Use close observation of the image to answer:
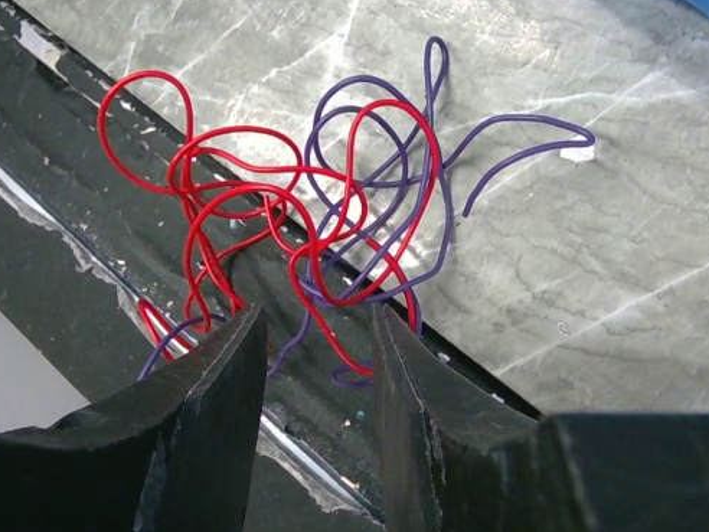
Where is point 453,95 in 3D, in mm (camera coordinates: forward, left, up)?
(181, -32, 55)

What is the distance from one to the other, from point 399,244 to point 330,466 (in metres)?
0.084

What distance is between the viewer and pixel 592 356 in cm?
17.3

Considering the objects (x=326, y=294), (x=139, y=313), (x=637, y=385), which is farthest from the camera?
(x=139, y=313)

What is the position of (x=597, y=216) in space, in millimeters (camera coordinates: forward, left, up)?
(169, -72, 15)

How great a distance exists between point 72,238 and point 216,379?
174 millimetres

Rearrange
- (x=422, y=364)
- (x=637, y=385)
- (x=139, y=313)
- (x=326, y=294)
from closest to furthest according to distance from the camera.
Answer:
(x=422, y=364)
(x=637, y=385)
(x=326, y=294)
(x=139, y=313)

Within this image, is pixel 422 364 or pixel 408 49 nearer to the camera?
pixel 422 364

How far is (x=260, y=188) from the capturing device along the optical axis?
19.1 centimetres

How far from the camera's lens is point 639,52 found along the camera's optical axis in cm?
16.1

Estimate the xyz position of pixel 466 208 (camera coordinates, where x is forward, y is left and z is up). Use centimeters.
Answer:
(18.2, -3.6, 1.9)

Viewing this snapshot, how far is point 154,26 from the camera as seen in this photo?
21.8cm

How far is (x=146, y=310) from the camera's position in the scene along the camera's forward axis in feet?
0.741

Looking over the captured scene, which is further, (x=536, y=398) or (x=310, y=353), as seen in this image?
(x=310, y=353)

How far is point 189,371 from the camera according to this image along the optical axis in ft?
0.318

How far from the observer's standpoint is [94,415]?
78mm

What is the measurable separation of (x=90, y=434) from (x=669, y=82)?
16.8 centimetres

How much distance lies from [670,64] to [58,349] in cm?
25.3

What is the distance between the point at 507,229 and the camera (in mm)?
178

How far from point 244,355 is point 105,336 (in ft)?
0.458

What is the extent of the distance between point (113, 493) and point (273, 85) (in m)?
0.173

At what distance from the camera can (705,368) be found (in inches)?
6.42

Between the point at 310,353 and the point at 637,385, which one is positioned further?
the point at 310,353
